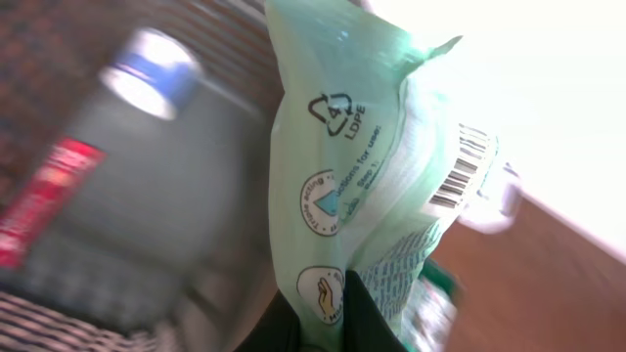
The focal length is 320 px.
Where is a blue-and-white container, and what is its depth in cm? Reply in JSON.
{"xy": [153, 74], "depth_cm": 40.0}
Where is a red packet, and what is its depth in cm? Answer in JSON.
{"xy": [74, 157], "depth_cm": 40.0}
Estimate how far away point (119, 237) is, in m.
0.401
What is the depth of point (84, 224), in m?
0.392
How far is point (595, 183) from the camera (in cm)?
61.3
